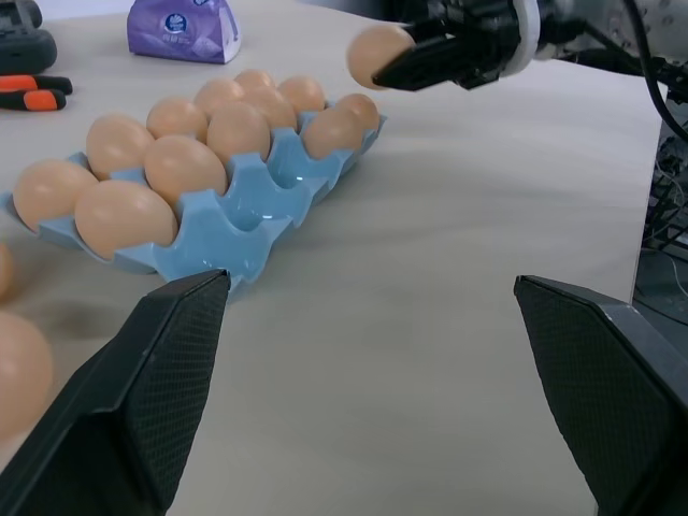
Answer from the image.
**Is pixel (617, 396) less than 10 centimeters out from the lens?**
Yes.

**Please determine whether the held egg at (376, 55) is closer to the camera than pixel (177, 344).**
No.

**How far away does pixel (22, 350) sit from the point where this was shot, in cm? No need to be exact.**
15 centimeters.

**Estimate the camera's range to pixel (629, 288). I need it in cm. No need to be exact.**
25 centimeters.

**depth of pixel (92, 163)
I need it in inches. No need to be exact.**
9 inches.

